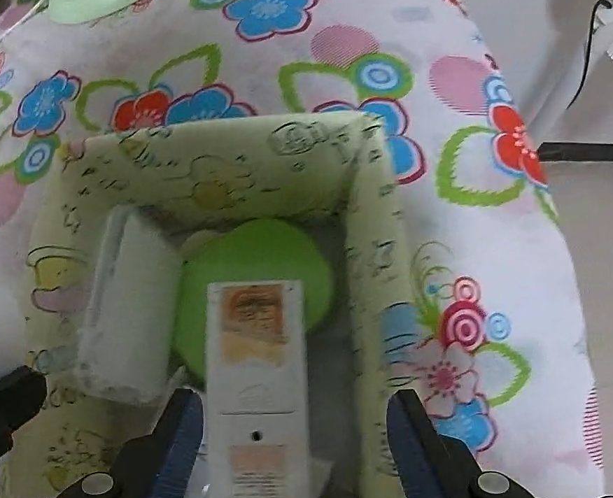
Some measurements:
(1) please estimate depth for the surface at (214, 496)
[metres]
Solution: Approx. 0.16 m
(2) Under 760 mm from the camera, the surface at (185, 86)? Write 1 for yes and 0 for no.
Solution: 1
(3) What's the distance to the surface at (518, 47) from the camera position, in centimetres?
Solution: Approx. 69 cm
